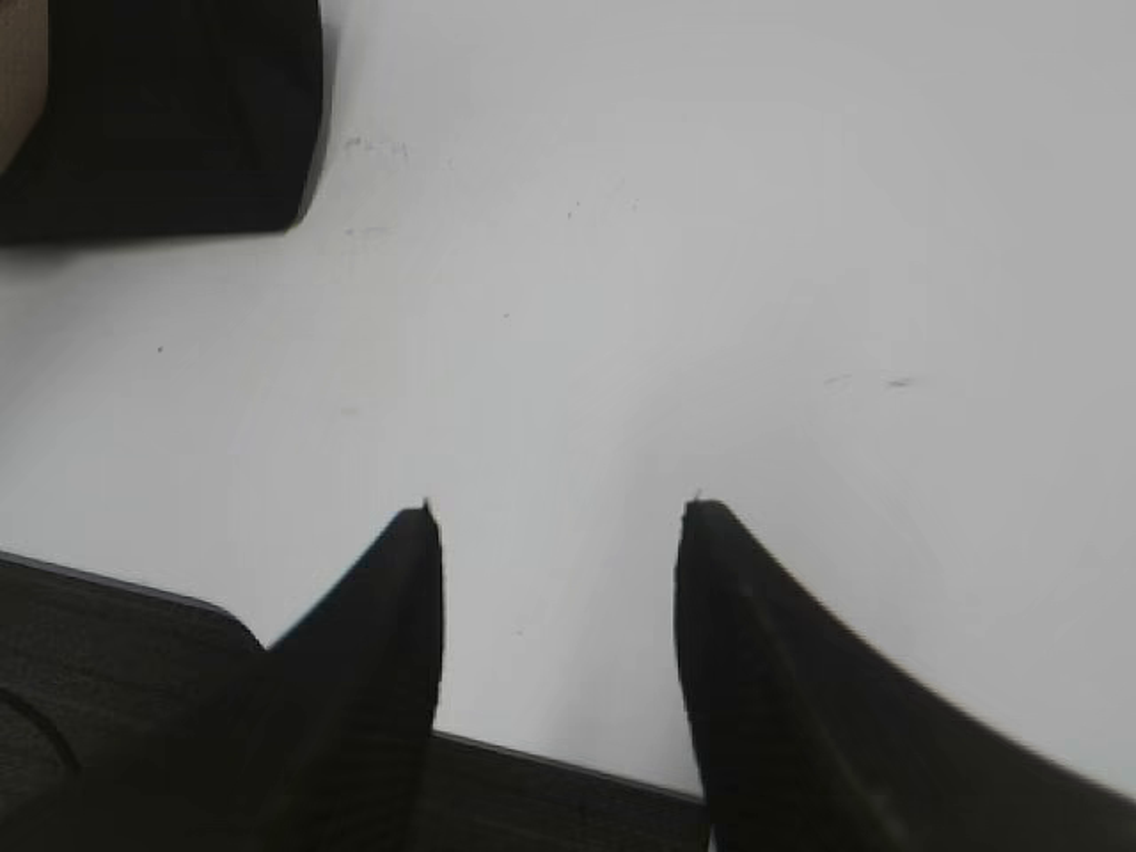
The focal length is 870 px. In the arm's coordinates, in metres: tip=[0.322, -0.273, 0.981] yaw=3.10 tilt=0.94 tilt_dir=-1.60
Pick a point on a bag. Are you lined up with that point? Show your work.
Bag: at (171, 116)
Where the gripper would land if lowered vertically: (566, 760)
Error right in the picture: about -0.155 m
Error up in the picture: about 0.240 m
Picture right, in the arm's axes = (cos(yaw), sin(yaw)) = (cos(3.10), sin(3.10)) = (-0.999, 0.042)
Picture up, in the arm's axes = (-sin(yaw), cos(yaw)) = (-0.042, -0.999)
Move = error right * picture right + error up * picture up = -0.155 * (-0.999, 0.042) + 0.240 * (-0.042, -0.999) = (0.145, -0.246) m
New position = tip + move = (0.322, -0.273) + (0.145, -0.246) = (0.467, -0.519) m
Length of the move = sqrt(0.145^2 + (-0.246)^2) = 0.286 m
Lined up (within 0.02 m)? 0.286 >= 0.02, so no
